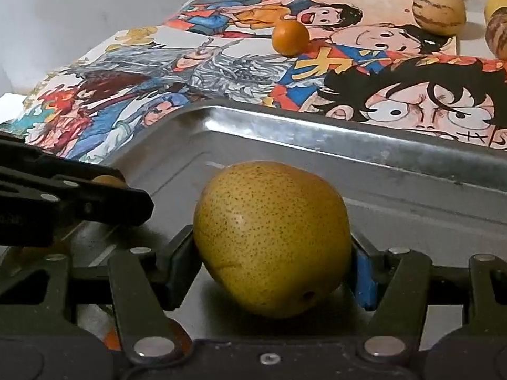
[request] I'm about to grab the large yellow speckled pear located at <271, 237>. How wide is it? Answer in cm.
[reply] 5.0 centimeters
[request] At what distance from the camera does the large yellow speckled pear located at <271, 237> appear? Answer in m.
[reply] 0.110 meters
